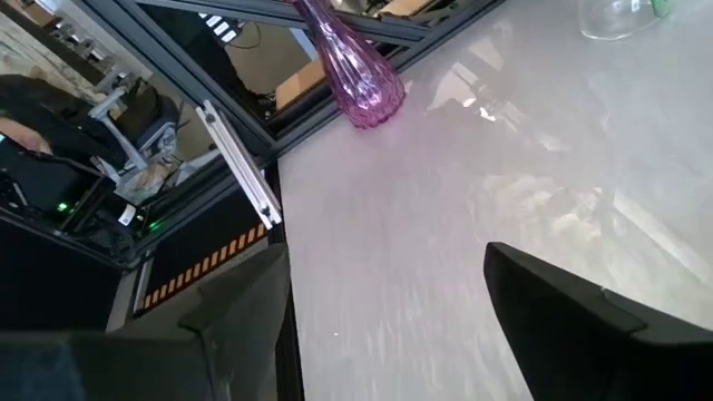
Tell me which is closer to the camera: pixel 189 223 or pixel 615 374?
pixel 615 374

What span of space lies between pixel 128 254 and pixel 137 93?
6.702 ft

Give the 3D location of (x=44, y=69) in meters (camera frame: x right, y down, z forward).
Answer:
(-1.965, -0.806, 2.270)

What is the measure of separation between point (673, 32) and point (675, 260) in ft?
0.577

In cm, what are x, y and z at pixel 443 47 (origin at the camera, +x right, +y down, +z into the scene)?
(9.7, -16.4, 39.4)

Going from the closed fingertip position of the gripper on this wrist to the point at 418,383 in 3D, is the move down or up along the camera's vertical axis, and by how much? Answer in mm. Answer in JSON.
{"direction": "down", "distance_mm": 93}

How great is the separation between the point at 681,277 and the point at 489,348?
9.9 cm

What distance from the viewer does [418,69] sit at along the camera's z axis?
0.397 meters

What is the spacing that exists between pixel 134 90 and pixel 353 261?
239.2cm

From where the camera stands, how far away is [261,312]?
0.081 metres

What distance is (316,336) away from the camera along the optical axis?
0.275 m

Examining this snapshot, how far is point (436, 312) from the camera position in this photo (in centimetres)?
23.4

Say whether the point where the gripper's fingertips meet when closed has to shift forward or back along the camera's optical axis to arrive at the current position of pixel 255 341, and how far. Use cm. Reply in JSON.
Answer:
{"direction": "back", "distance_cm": 3.0}

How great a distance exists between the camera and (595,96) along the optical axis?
258 mm

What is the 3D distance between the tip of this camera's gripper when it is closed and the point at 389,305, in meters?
0.158

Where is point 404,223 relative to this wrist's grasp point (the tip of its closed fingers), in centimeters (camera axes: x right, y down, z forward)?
(2.9, 0.2, 18.0)

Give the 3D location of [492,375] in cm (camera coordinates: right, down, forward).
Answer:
(7.6, 9.8, 19.7)

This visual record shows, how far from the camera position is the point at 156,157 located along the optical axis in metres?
2.110

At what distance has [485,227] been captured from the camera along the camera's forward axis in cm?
24.8

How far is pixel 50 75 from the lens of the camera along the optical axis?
2.284 m

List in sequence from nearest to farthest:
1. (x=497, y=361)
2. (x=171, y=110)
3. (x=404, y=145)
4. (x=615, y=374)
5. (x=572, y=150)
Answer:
(x=615, y=374) → (x=497, y=361) → (x=572, y=150) → (x=404, y=145) → (x=171, y=110)

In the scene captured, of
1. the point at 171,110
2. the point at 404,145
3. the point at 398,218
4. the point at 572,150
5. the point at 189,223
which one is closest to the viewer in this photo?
the point at 572,150

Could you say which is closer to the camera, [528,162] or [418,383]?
[418,383]

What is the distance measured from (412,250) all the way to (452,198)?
50 millimetres

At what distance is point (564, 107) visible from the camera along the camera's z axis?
26.7 centimetres

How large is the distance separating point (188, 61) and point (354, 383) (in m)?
0.329

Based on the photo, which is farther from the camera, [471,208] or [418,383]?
[471,208]
